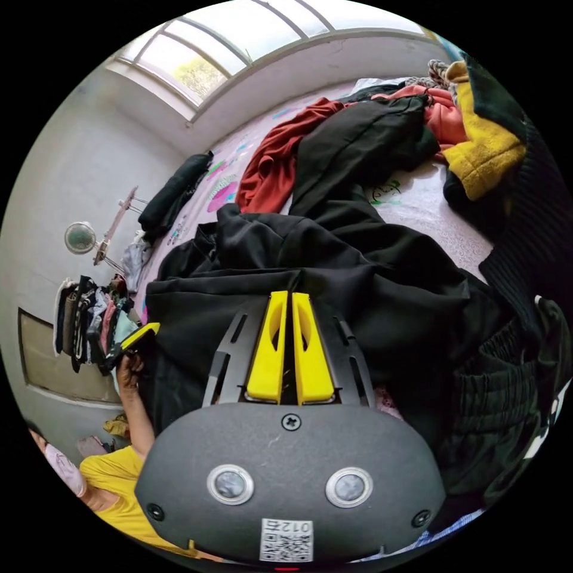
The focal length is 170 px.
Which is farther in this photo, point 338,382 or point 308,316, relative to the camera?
point 308,316

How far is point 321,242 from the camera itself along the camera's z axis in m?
0.183

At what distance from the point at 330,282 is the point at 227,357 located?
0.355ft

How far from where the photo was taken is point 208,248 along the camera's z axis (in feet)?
1.318

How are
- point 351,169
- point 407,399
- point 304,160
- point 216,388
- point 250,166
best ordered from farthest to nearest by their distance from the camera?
point 250,166 > point 304,160 > point 351,169 > point 407,399 > point 216,388

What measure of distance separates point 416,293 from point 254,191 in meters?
0.350

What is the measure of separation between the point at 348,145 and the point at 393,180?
96 millimetres

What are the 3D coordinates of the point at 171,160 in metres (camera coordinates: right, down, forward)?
(-1.550, -1.767, 1.541)

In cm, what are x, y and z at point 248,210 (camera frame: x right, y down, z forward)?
(-7.4, -16.5, 31.5)

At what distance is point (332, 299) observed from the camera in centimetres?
14.4

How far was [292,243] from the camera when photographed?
0.631 ft

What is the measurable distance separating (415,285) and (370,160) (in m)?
0.202

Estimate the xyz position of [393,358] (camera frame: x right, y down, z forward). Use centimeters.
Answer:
(8.8, 5.4, 11.4)

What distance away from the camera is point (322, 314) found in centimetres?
9.4

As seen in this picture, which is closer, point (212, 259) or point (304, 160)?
point (304, 160)

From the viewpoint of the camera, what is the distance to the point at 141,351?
1.280 feet

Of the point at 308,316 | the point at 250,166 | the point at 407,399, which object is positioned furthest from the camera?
the point at 250,166

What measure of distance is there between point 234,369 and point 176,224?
972 mm

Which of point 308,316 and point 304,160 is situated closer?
point 308,316

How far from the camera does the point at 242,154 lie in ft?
2.140

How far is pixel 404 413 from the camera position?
0.389 feet

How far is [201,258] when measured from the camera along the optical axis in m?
0.408

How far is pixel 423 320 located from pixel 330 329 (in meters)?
0.080
